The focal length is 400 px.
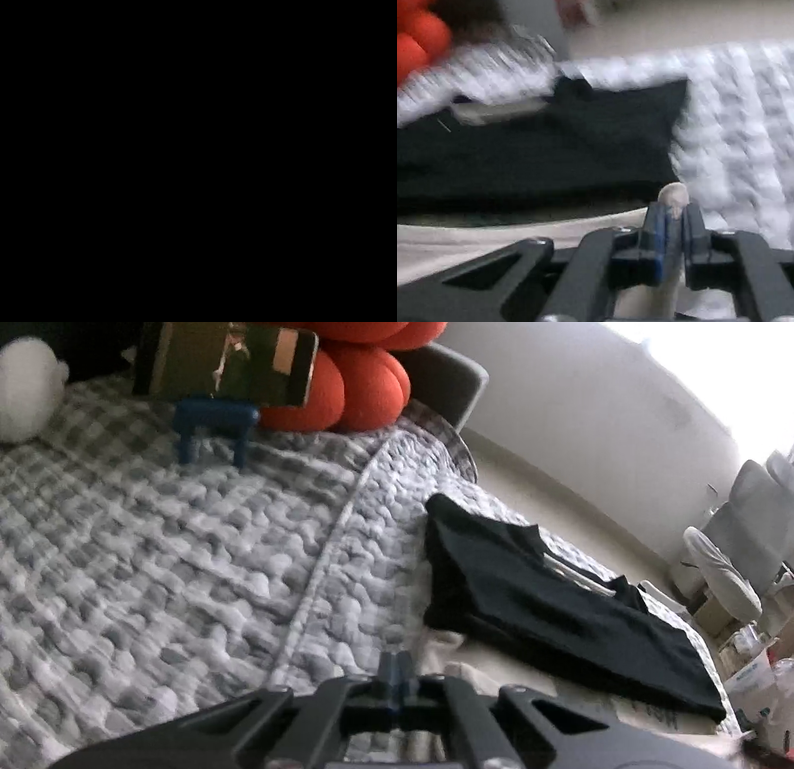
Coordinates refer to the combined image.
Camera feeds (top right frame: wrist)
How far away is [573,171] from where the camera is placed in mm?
262

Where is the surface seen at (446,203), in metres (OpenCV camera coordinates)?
(-0.117, 0.035, 0.294)

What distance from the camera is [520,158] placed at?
0.306 metres

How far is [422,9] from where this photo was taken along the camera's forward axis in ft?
2.221

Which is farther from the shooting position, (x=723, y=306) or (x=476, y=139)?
(x=476, y=139)

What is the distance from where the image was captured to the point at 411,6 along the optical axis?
620mm

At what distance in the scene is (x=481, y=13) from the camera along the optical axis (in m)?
0.715

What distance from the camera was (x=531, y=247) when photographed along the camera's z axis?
3.51 inches

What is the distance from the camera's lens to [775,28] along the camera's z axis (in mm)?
1348

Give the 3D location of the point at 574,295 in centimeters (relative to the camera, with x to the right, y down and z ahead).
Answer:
(-0.4, 2.4, 6.8)

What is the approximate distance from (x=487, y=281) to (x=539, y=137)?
0.831 feet

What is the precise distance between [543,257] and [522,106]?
0.327 m

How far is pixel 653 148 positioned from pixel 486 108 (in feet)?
0.807

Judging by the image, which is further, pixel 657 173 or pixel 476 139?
pixel 476 139

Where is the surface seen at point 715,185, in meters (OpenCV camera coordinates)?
(0.075, 0.016, 0.240)

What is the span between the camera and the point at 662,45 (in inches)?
59.57

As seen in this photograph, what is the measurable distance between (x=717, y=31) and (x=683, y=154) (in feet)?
4.465

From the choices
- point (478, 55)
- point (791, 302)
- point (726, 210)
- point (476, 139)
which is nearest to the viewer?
point (791, 302)

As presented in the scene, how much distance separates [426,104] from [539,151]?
331 millimetres

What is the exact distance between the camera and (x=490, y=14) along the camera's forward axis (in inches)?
27.98

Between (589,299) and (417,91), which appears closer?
(589,299)

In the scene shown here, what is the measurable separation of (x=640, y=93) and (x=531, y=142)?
10.0 centimetres

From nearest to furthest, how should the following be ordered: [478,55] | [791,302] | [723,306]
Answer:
[791,302] < [723,306] < [478,55]
